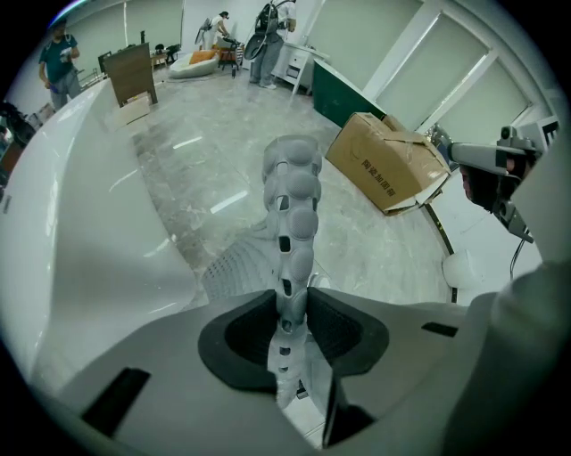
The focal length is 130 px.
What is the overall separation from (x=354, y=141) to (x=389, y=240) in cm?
88.0

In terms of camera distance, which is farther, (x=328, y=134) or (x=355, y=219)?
(x=328, y=134)

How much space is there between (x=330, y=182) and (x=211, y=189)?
0.870 m

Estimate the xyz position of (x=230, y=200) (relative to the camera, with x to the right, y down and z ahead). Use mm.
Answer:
(-322, -134, 720)

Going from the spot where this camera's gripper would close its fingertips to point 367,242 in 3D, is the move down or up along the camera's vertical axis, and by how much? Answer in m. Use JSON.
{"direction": "down", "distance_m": 0.083}

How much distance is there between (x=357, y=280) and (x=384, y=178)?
800 mm

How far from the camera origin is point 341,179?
43.26 inches

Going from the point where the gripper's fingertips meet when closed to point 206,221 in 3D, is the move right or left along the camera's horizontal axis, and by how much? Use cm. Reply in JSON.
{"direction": "left", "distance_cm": 42.8}

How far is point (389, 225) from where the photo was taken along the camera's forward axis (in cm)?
108.9

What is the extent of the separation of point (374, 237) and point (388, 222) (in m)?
0.334

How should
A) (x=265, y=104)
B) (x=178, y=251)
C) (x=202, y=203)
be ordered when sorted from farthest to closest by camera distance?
(x=265, y=104), (x=202, y=203), (x=178, y=251)

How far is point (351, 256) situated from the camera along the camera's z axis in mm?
823

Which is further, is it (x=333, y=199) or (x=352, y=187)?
(x=352, y=187)

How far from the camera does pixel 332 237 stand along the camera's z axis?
32.72 inches

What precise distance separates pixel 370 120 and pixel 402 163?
0.438 meters

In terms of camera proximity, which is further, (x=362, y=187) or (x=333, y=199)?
(x=362, y=187)

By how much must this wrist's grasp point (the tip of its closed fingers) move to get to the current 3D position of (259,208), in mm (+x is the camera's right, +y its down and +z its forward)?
(-170, -143, 645)

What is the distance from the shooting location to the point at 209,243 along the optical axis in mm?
601

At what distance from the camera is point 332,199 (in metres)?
0.961

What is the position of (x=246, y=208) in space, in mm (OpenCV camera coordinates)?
(-229, -88, 732)

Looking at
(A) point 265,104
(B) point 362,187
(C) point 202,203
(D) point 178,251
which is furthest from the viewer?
(A) point 265,104

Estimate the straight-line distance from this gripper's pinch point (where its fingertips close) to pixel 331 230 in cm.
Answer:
79.1

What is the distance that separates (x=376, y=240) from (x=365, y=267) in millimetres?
286

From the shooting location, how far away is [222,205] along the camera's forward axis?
695mm

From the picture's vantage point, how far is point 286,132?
1150 mm

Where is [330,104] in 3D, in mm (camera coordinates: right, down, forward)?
(593, -1661, 1444)

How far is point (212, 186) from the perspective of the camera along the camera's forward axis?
0.718 meters
